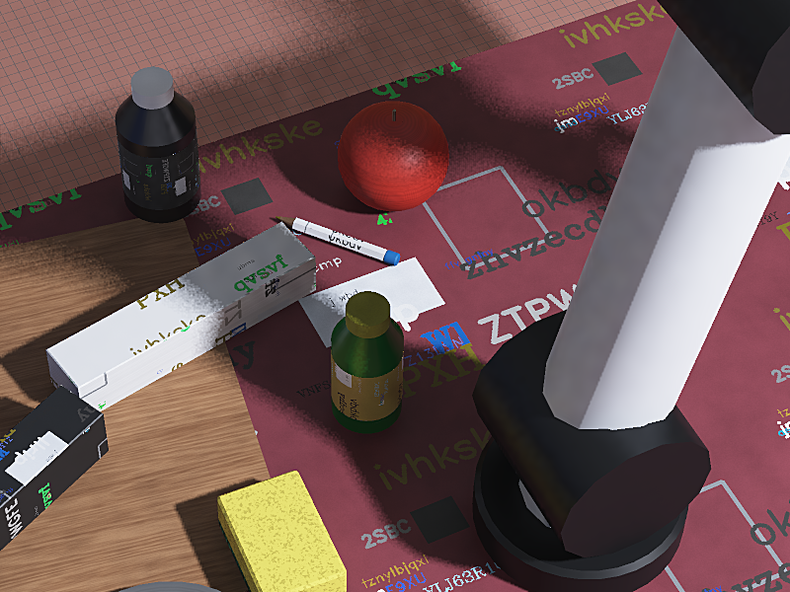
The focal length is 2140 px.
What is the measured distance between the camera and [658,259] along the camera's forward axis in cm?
121.2

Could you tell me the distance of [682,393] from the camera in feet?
4.960

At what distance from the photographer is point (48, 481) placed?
142.2 cm

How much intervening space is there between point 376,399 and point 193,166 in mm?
247

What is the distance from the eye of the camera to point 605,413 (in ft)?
4.270

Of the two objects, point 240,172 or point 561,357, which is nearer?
point 561,357

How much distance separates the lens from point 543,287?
157.1 cm

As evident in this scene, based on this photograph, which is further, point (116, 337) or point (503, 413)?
point (116, 337)

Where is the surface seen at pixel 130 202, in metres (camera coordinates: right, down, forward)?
(-0.197, -0.070, 1.599)

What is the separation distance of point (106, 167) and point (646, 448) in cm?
130.7

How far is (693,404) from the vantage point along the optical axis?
150.6cm

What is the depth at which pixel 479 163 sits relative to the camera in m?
1.649

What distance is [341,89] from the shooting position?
8.452ft

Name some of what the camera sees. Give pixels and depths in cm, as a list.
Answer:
- box (184, 318): 149.6 cm

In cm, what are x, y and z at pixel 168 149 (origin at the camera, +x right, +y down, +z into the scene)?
(-16.3, -10.6, 154.4)

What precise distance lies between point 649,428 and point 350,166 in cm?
37.0

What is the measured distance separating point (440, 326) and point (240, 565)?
0.251m

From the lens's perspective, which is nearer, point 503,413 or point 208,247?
point 503,413
